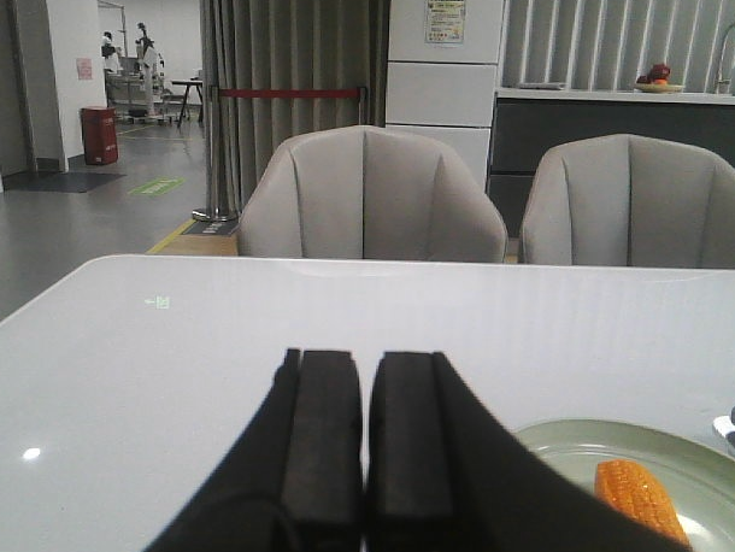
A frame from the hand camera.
What's the extra depth of point (333, 223) beyond point (416, 327)? Roughly is fine.
approximately 47 centimeters
how far apart point (482, 499) and point (657, 341)
Roughly is fine.
approximately 65 centimeters
how far apart point (36, 440) and point (554, 244)
Roughly is fine.
approximately 91 centimeters
I need to know: is point (482, 499) nearer the camera than point (554, 244) is? (Y/N)
Y
Roughly how much farther back than point (695, 508) is point (36, 440)? Roughly is fine.
approximately 6 centimeters
